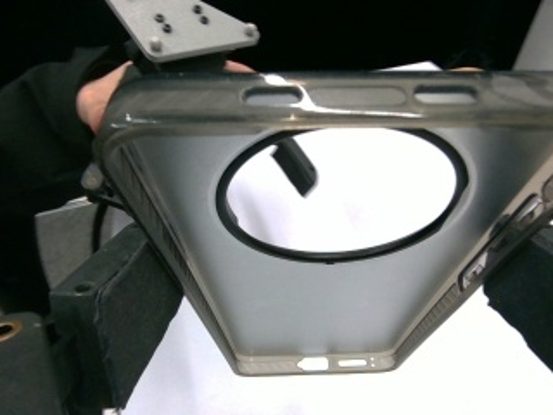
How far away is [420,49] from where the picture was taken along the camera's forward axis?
1.305 m

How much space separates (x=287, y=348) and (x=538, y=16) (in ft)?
6.107

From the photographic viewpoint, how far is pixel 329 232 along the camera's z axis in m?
0.358

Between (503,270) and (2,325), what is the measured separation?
99 mm

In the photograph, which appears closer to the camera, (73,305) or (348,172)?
(73,305)

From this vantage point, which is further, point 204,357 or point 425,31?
point 425,31

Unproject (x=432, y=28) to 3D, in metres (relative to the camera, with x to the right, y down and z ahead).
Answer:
(0.541, -0.619, 1.261)

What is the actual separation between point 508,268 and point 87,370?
0.089 meters

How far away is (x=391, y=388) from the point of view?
0.250m

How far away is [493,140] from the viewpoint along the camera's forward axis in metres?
0.054

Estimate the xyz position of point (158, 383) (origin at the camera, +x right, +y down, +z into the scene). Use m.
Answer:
(-0.083, 0.123, 0.266)

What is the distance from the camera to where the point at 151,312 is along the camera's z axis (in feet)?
0.277

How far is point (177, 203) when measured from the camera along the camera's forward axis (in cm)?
6.8

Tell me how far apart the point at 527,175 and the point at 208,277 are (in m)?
0.069

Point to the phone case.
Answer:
(324, 313)

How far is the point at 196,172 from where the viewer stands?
61 mm

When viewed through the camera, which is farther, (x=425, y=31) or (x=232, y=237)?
(x=425, y=31)

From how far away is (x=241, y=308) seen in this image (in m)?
0.105
